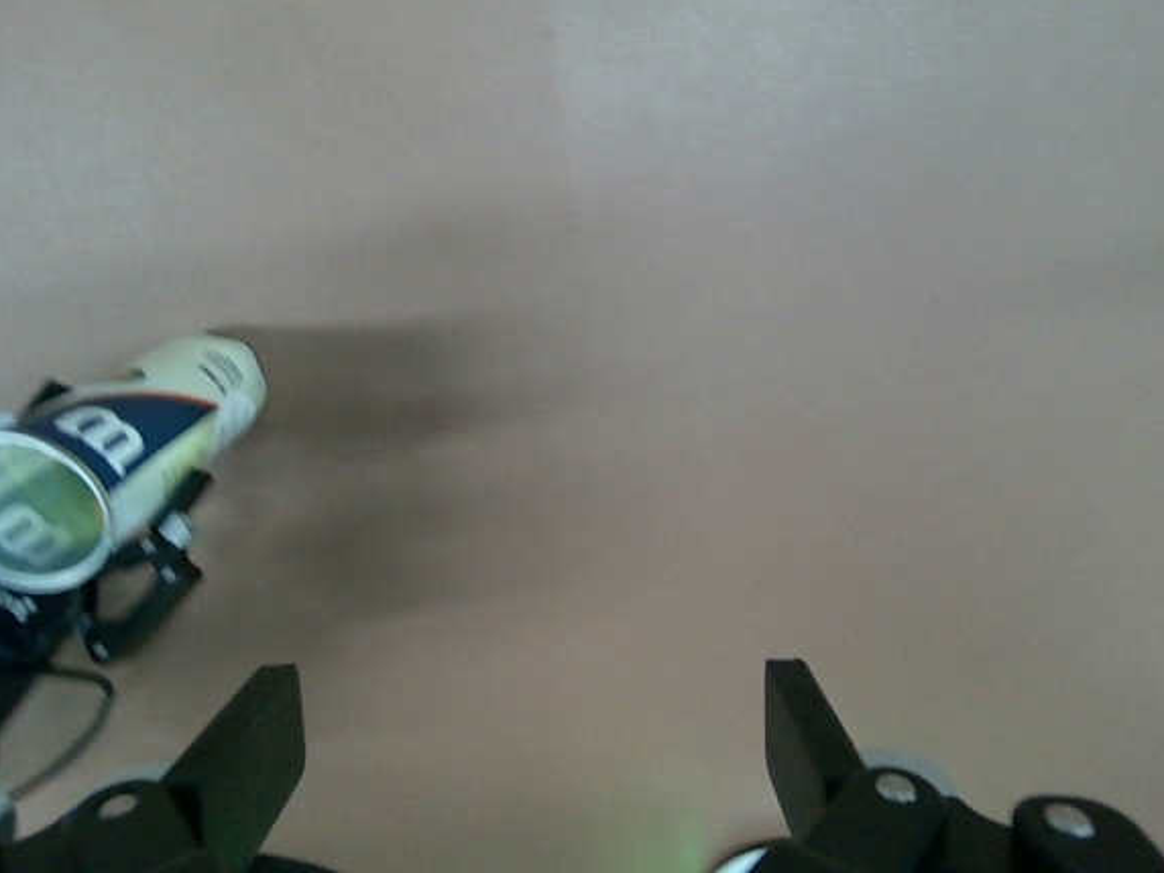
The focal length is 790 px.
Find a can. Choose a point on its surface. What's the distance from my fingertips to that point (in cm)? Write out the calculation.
Where the fingertips would meet: pixel (535, 674), depth ≈ 16.4 cm
Can: pixel (41, 495), depth ≈ 39.6 cm
Forward = object depth − fingertip depth = 39.6 − 16.4 = 23.2 cm
Right of the fingertips ≈ -26.6 cm
Down from the fingertips ≈ -0.5 cm
Total distance = √(forward² + right² + down²) = √(23.2² + (-26.6)² + (-0.5)²) = 35.3 cm
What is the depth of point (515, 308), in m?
0.530
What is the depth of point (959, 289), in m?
0.530
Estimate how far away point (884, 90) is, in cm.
49.0
